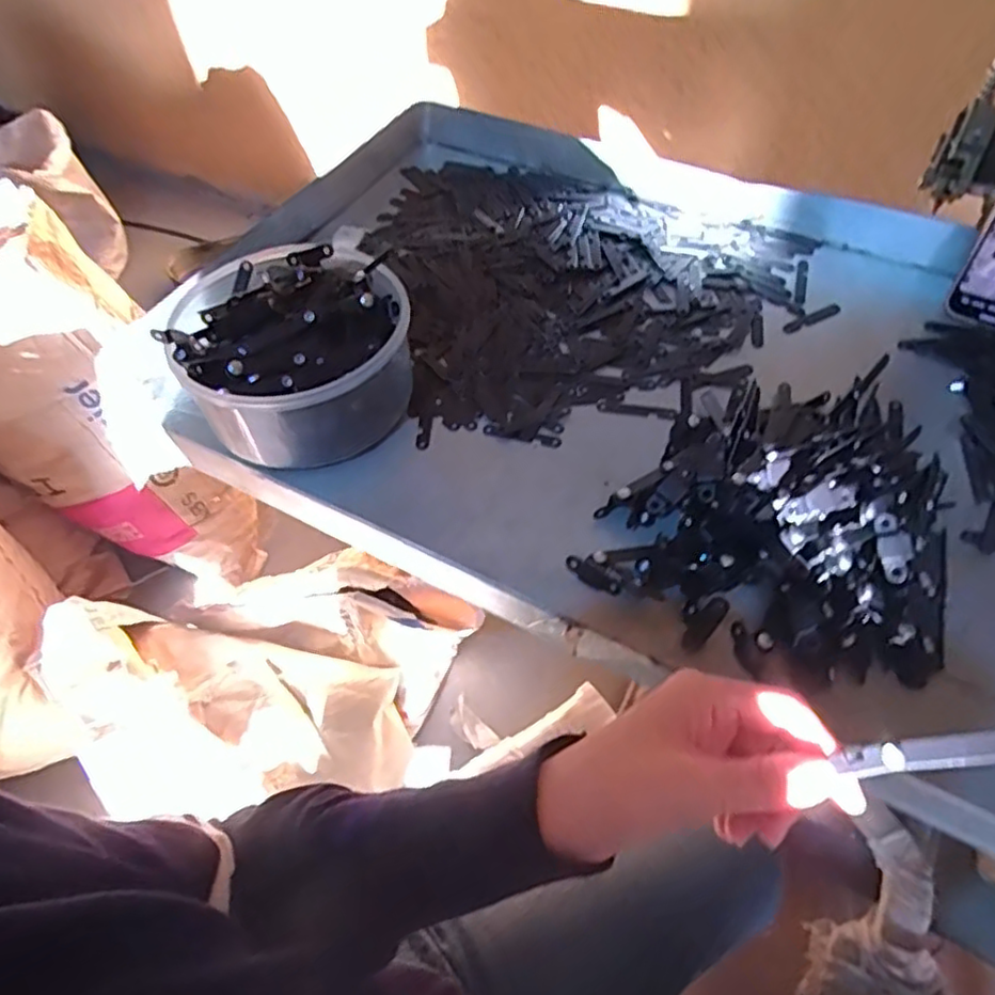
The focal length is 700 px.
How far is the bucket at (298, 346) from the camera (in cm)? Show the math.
Opposite edges: (153, 333), (409, 333)
Physical size ≈ 16.8 cm
Size in the image = 409 − 153 = 256 px
Distance from the camera = focal length × physical size / size in the image = 700 × 16.8 / 256 = 45.9 cm
